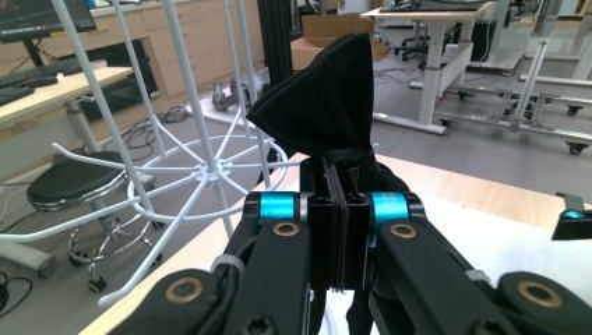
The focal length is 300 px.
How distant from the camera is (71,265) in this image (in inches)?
48.69

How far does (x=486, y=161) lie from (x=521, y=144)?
30.5 cm

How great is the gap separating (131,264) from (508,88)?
2803 mm

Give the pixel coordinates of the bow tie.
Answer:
(328, 105)

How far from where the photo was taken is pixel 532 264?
0.345 metres

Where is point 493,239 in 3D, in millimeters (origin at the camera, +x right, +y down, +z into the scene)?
(249, 91, 379)

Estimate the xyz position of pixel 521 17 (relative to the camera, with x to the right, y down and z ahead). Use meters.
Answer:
(2.646, -1.765, 3.530)

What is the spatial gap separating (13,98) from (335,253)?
1.461 m

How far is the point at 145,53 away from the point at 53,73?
1.149m

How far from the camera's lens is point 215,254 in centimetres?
41.3

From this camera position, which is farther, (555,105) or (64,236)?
(555,105)

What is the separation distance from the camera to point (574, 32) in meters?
3.396

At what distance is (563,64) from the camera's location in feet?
8.988

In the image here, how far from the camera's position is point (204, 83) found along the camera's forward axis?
2.862 metres

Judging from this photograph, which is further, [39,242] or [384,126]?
[384,126]

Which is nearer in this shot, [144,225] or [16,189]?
[144,225]

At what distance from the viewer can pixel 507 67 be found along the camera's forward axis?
8.657 feet

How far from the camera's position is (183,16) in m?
2.518
